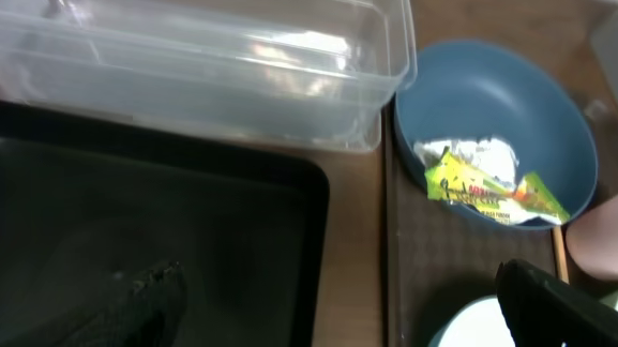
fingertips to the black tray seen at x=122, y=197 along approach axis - 14.9 centimeters
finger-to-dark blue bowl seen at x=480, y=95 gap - 34.1 centimeters
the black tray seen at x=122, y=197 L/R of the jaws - left
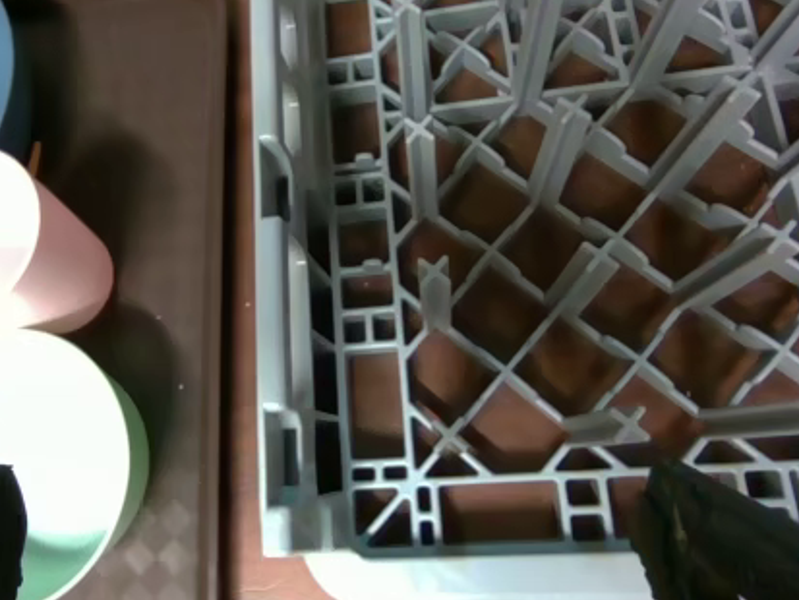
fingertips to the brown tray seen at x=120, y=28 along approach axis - 33.1 centimeters
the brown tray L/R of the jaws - left
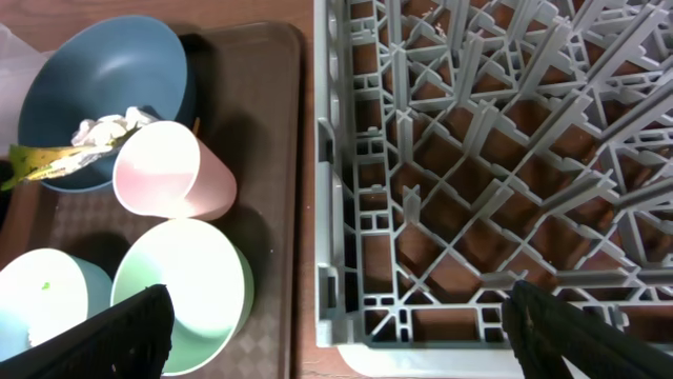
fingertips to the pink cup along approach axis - 20.0 centimeters
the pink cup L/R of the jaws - left
